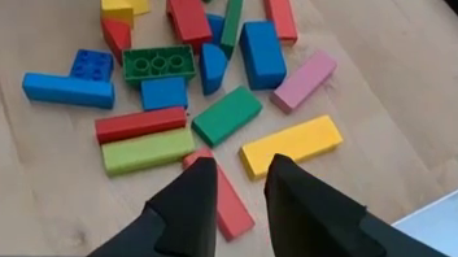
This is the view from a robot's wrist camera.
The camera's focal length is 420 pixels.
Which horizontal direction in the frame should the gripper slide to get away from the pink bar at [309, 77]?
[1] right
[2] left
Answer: 2
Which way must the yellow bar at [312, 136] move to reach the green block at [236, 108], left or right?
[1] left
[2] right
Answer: 1
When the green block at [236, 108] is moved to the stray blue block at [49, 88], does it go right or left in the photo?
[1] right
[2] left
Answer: 2
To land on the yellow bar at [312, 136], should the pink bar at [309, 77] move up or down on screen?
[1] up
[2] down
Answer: 2
